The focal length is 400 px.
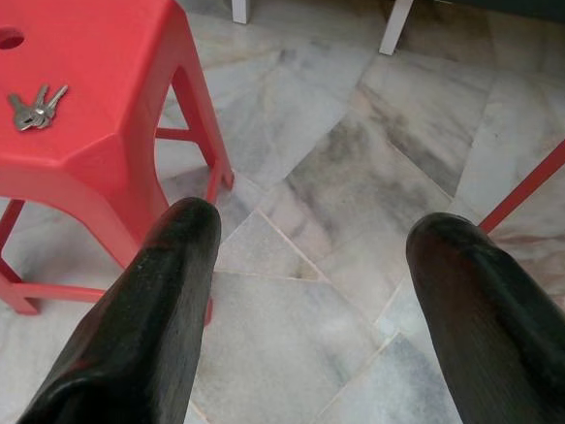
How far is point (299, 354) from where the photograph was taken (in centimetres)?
67.1

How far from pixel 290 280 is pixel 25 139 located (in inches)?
20.03

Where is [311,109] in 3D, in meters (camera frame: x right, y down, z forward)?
(0.067, -0.240, 0.912)

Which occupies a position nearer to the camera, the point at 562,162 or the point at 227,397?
the point at 562,162

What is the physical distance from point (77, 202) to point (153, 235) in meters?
0.297

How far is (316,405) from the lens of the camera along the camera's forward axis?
63.6cm

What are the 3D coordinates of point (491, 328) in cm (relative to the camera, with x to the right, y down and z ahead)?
(3.5, 2.0, 6.6)

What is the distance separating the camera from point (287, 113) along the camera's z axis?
0.905 m

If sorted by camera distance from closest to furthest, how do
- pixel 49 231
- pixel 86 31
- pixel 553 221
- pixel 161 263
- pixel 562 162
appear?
pixel 161 263 < pixel 562 162 < pixel 553 221 < pixel 86 31 < pixel 49 231

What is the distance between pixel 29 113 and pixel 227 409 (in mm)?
516

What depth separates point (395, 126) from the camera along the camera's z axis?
0.900 m

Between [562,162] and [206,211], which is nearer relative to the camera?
[206,211]

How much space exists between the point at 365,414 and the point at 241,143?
22.77 inches

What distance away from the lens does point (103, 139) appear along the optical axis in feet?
1.032

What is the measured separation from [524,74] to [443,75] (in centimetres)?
21.8

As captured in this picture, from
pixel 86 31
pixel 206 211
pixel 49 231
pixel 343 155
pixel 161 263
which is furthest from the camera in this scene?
pixel 343 155

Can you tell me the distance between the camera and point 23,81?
33.2 centimetres

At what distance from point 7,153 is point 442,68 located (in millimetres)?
979

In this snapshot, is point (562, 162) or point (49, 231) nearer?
point (562, 162)

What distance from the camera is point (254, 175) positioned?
32.60 inches

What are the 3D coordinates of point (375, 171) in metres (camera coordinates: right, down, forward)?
(0.201, -0.088, 0.846)

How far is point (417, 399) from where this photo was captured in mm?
648

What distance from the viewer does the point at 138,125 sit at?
355 millimetres
